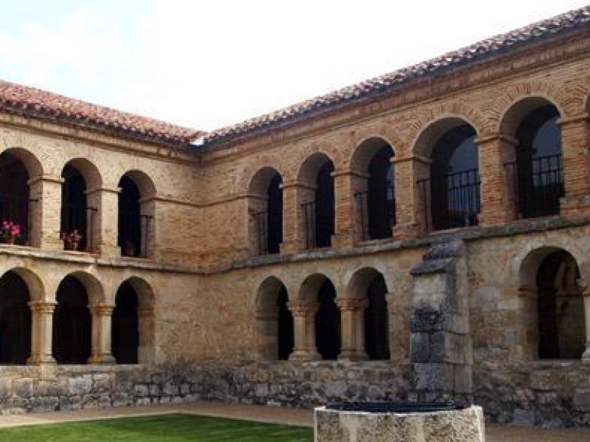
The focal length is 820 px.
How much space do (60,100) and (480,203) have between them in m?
10.3

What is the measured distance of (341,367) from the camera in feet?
56.1

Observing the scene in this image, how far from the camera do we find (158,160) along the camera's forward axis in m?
20.4

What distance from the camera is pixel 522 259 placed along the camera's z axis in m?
14.6

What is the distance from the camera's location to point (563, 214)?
14.3 metres

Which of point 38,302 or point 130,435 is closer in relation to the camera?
point 130,435

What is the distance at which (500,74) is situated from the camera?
607 inches

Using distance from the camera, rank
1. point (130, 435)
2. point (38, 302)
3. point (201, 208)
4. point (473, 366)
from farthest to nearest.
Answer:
point (201, 208), point (38, 302), point (473, 366), point (130, 435)

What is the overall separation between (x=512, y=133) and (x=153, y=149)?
884cm

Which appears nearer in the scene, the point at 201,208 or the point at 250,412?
the point at 250,412

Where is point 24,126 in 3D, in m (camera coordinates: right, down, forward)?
(-5.95, -2.07, 17.64)

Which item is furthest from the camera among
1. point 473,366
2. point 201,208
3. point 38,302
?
point 201,208

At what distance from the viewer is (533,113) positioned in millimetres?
16388

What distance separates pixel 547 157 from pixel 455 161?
220 centimetres

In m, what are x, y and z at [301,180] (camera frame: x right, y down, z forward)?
(0.14, -0.94, 19.05)

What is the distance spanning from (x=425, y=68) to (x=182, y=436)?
27.9ft

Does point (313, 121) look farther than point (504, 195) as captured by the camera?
Yes

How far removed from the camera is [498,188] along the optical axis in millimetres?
15373

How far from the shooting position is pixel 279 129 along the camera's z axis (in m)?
19.3

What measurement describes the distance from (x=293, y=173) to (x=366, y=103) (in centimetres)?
262

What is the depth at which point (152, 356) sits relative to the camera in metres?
19.5

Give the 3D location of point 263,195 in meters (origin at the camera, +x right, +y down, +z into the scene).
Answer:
(-0.79, -0.63, 20.51)

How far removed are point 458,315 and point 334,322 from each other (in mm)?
5719
